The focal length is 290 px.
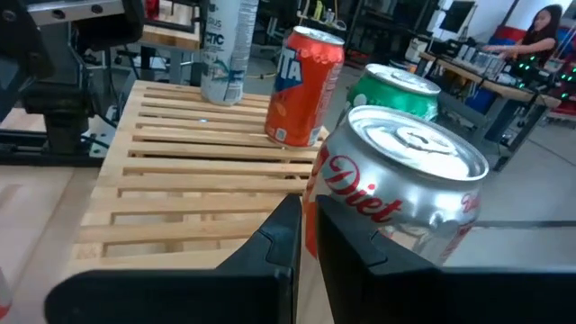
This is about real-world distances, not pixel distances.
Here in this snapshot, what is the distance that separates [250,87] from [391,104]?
3268 mm

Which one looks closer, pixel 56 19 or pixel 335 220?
pixel 335 220

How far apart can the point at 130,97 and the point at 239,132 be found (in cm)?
14.0

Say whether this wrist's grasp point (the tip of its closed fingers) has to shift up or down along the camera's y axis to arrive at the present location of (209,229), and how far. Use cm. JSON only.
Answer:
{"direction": "down", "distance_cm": 3.2}

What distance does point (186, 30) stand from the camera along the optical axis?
1.406 metres

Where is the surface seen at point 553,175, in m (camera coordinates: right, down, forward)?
(3.034, 0.175, 3.308)

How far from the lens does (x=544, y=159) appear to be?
3.673 m

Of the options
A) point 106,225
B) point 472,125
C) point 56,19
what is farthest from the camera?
point 472,125

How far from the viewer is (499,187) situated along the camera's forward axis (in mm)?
2749

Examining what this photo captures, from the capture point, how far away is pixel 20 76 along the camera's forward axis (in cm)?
15.7

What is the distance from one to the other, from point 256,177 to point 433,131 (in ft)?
0.622

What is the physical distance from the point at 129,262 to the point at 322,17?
405.2 cm

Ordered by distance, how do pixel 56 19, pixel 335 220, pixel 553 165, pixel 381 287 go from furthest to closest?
pixel 553 165, pixel 56 19, pixel 335 220, pixel 381 287

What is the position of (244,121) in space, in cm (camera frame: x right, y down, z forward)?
(-5.4, -4.9, 37.2)

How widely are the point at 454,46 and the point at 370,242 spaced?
154.21 inches

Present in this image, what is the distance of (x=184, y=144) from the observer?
0.295 meters

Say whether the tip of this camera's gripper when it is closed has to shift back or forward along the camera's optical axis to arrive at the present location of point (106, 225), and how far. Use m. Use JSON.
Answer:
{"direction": "forward", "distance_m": 0.083}

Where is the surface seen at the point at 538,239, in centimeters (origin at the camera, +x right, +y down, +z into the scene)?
(185.8, 59.2, 214.2)

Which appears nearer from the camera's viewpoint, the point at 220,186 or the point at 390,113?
the point at 390,113

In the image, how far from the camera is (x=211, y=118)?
359 millimetres

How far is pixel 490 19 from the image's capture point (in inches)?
136.56

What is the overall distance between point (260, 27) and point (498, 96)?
317.1cm

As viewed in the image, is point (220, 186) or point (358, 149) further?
point (220, 186)

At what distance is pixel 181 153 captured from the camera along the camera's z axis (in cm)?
28.5

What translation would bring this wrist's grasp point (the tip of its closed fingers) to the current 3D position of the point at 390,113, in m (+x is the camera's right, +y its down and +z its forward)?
(0.033, -0.038, 0.016)

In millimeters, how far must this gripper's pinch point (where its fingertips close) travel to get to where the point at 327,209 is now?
19

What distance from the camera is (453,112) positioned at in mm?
3103
